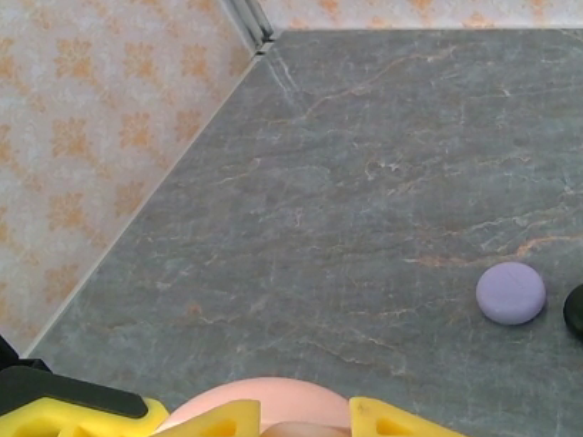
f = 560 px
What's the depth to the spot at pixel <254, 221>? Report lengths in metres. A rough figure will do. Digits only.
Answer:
0.60
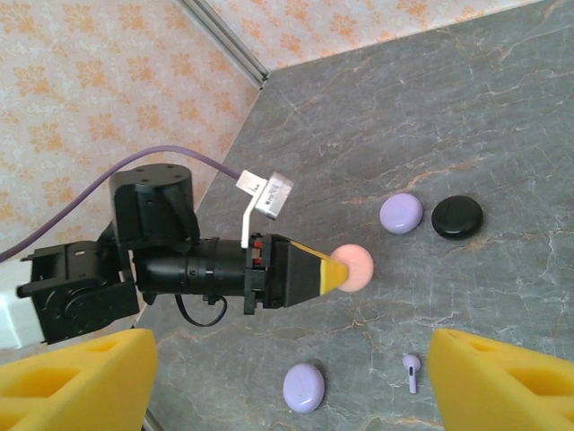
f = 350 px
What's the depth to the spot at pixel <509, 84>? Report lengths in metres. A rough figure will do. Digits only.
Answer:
0.41
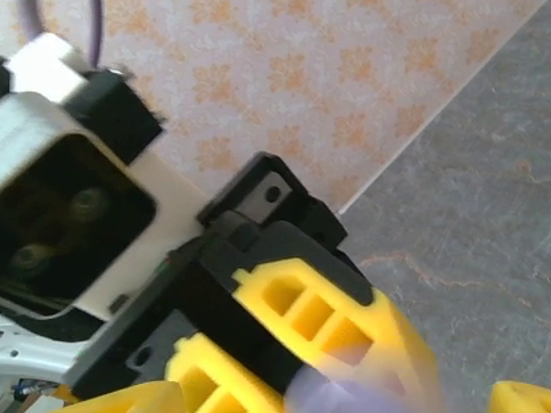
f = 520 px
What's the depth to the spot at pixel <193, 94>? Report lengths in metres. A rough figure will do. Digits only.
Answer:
0.66
